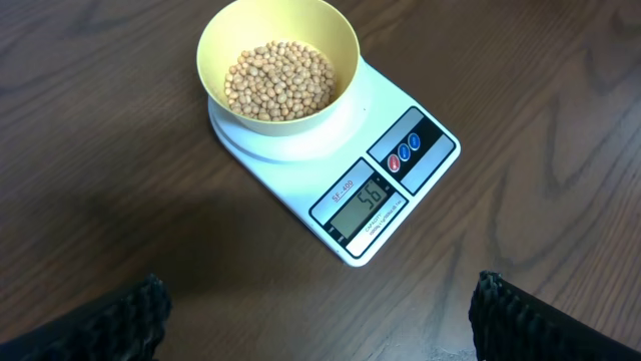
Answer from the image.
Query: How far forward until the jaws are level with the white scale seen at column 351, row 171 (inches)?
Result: 7.0
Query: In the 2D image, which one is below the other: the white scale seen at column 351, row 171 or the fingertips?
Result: The fingertips
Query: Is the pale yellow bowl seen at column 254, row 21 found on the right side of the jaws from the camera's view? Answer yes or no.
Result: No
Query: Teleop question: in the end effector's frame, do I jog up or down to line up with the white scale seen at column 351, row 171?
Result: down
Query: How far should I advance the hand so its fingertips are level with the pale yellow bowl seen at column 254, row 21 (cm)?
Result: 23.1
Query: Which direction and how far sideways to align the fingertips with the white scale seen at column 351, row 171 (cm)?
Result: right 2.4
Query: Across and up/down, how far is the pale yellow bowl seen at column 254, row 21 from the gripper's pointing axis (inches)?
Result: left 2.2, then up 2.9
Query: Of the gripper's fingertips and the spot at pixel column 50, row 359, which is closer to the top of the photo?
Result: The gripper's fingertips
